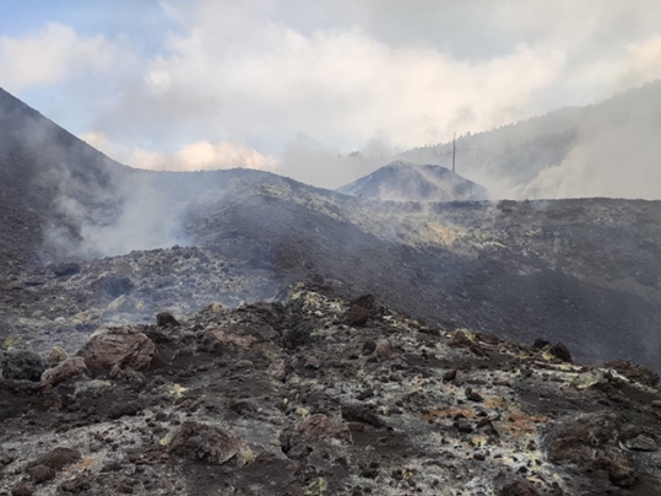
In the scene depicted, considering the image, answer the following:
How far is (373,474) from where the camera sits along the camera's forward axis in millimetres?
7277

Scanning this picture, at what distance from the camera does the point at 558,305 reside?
3015cm

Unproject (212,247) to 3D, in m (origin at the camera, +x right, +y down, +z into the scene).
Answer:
(-5.00, -0.03, 22.49)

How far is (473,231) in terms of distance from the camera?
1461 inches

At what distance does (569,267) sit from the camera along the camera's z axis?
34.9 m

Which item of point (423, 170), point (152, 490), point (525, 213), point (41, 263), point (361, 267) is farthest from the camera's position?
point (423, 170)

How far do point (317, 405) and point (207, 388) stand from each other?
7.13ft

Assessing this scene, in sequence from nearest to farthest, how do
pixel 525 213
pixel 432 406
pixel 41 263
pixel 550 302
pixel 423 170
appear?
pixel 432 406, pixel 41 263, pixel 550 302, pixel 525 213, pixel 423 170

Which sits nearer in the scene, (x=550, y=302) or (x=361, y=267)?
(x=361, y=267)

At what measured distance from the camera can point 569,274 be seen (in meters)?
34.0

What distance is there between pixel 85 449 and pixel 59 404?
1821 millimetres

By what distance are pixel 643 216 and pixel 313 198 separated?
78.7 ft

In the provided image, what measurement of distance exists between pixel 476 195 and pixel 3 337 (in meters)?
54.2

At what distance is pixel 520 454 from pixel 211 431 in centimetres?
439

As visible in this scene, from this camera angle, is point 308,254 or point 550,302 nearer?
point 308,254

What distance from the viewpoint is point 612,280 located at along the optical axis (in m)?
34.0

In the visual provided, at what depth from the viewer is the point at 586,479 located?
7.31 meters

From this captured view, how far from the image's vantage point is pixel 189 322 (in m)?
14.3

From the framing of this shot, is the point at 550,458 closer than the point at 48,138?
Yes

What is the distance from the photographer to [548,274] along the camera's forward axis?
33.3m

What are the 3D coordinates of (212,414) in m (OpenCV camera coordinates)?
(-1.99, 2.80, 8.95)

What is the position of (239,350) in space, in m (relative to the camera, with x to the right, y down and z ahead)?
(-2.08, 2.34, 12.18)

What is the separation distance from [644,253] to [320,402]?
33425 millimetres
